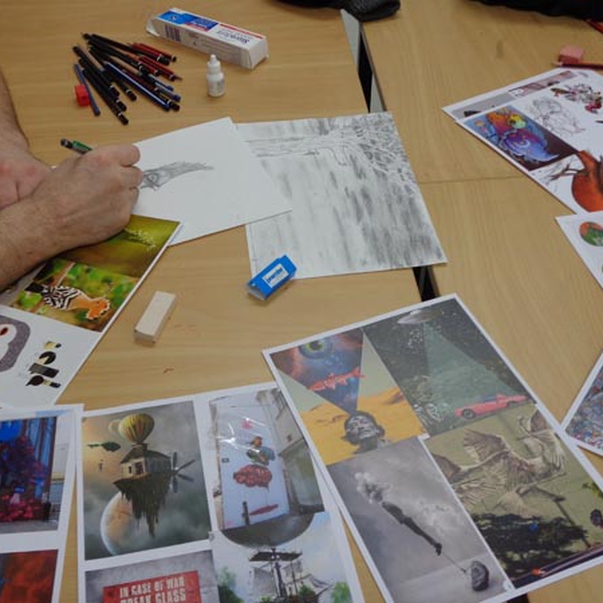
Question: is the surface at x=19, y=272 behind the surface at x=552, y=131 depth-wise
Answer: No.

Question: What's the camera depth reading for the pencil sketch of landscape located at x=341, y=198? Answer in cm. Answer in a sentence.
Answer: The camera is separated from the pencil sketch of landscape located at x=341, y=198 by 98.4 cm.

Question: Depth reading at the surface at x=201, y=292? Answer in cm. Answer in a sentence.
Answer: The surface at x=201, y=292 appears at a camera distance of 89.8 cm.

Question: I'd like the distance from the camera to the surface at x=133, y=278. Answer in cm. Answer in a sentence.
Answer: From the viewpoint of this photo, the surface at x=133, y=278 is 91.6 cm away.

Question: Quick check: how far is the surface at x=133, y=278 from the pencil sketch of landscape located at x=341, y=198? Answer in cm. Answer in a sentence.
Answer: The vector from the surface at x=133, y=278 to the pencil sketch of landscape located at x=341, y=198 has a length of 27.3 cm.

